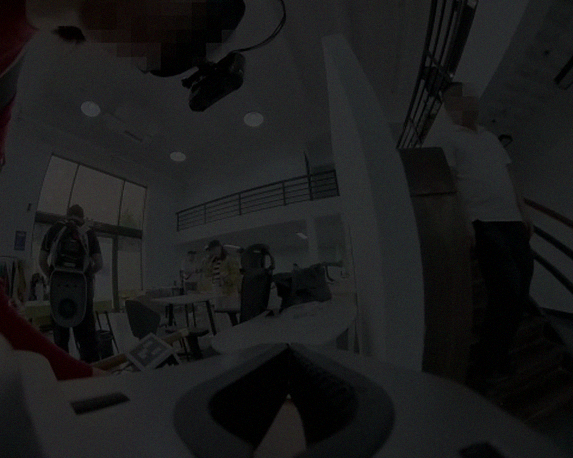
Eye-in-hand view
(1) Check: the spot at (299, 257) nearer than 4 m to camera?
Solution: No
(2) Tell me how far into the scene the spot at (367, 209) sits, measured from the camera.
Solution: Roughly 0.5 m.
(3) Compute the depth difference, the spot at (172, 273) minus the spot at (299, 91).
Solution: It's 1.1 m deeper.
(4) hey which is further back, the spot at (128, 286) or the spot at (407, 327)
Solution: The spot at (128, 286) is further.
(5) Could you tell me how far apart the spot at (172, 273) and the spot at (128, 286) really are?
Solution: 1.5 m or so.
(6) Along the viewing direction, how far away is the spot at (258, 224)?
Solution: Roughly 4.9 m.
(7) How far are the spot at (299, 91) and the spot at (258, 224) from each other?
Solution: The distance is about 3.7 m.
